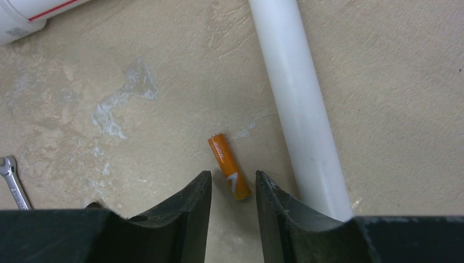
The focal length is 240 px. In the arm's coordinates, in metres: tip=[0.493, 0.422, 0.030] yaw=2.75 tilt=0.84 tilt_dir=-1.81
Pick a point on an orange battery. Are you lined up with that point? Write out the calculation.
Orange battery: at (228, 173)
Spot straight below the gripper: (234, 175)
Gap right in the image ≈ -0.004 m
Gap up in the image ≈ 0.002 m
Image right, in the arm's axes = (cos(yaw), sin(yaw)) = (cos(2.75), sin(2.75)) = (-0.924, 0.382)
Image up, in the arm's axes = (-sin(yaw), cos(yaw)) = (-0.382, -0.924)
Move = gap right × image right + gap up × image up = -0.004 × (-0.924, 0.382) + 0.002 × (-0.382, -0.924) = (0.003, -0.003) m
New position = tip + move = (0.493, 0.422) + (0.003, -0.003) = (0.496, 0.419) m
Distance to move = √(0.003² + (-0.003)²) = 0.004 m
Lined up (within 0.02 m)? 0.004 < 0.02, so yes
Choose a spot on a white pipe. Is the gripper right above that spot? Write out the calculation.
White pipe: at (298, 104)
Spot straight below the gripper: (234, 175)
Gap right in the image ≈ 0.038 m
Gap up in the image ≈ 0.042 m
Image right, in the arm's axes = (cos(yaw), sin(yaw)) = (cos(2.75), sin(2.75)) = (-0.924, 0.382)
Image up, in the arm's axes = (-sin(yaw), cos(yaw)) = (-0.382, -0.924)
Move = gap right × image right + gap up × image up = 0.038 × (-0.924, 0.382) + 0.042 × (-0.382, -0.924) = (-0.051, -0.024) m
New position = tip + move = (0.493, 0.422) + (-0.051, -0.024) = (0.442, 0.398) m
Distance to move = √((-0.051)² + (-0.024)²) = 0.056 m
Lined up (within 0.02 m)? 0.056 ≥ 0.02, so no
